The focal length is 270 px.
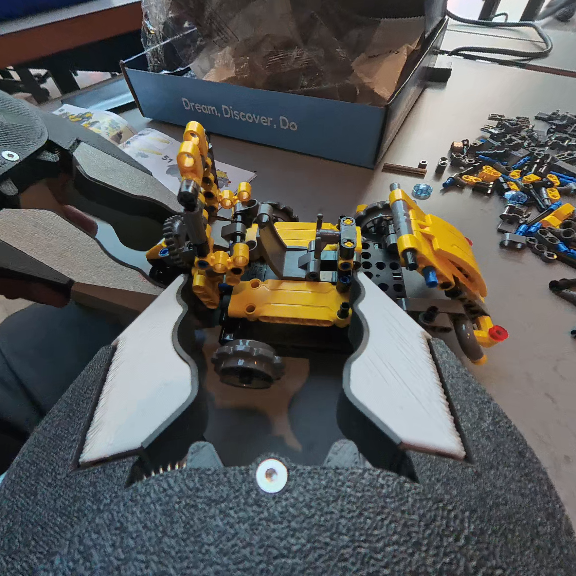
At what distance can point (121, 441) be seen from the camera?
0.057 m

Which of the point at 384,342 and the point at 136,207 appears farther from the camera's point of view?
the point at 136,207

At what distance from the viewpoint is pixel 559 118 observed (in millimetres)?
308

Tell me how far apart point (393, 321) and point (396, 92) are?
0.787 ft

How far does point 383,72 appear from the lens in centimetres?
26.8

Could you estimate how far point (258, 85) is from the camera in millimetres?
295

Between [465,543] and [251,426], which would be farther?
[251,426]

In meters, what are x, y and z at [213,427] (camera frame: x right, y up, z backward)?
(-0.042, -0.078, -0.146)

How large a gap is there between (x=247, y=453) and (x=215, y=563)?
0.110 metres

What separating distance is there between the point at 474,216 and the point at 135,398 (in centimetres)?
27.2

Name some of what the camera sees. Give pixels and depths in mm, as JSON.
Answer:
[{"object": "blue cardboard box", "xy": [265, 116], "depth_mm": 292}]

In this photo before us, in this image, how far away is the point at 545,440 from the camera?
13.9 centimetres

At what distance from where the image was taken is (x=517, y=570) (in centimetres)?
4.3

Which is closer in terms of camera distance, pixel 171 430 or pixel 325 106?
pixel 171 430

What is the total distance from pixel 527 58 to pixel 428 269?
51.6 cm

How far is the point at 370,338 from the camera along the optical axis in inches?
3.61

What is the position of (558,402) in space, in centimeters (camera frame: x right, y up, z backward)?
(14.2, -6.2, -15.0)

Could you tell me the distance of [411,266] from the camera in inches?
4.83
